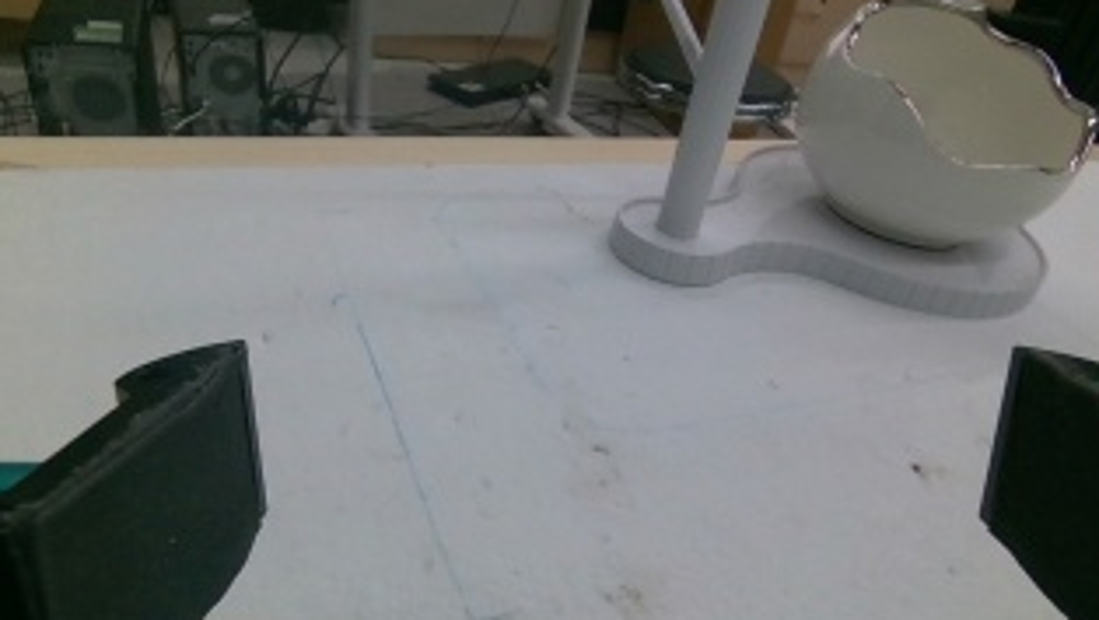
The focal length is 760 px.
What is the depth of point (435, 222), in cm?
35.0
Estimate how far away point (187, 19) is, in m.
1.477
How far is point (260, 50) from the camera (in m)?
1.491
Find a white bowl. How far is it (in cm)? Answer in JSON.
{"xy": [957, 78], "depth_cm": 40.8}
